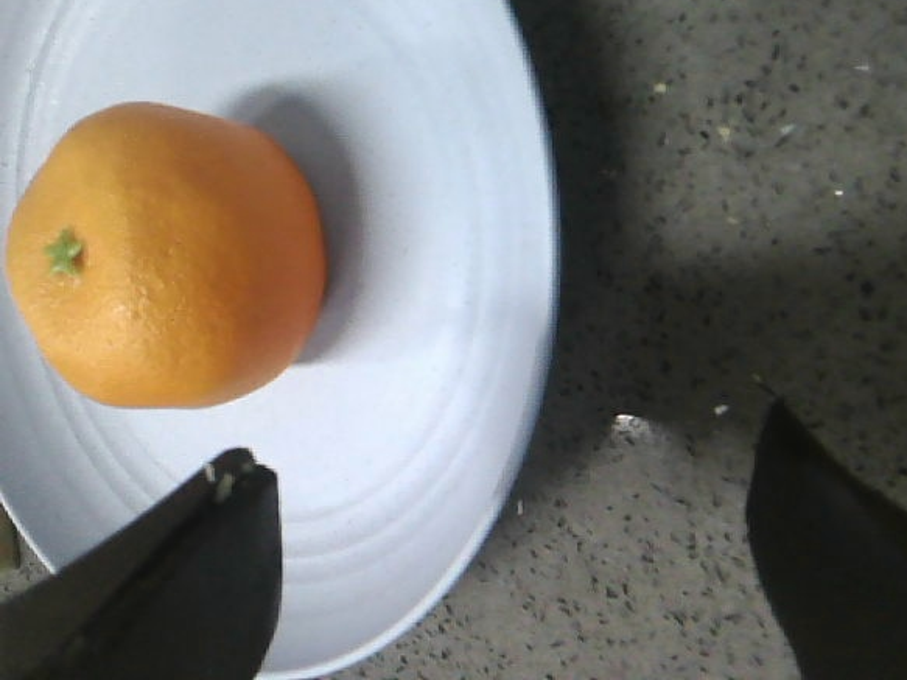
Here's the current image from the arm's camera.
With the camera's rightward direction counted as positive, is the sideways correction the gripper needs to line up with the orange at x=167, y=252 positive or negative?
negative

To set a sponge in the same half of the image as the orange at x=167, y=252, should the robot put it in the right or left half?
left

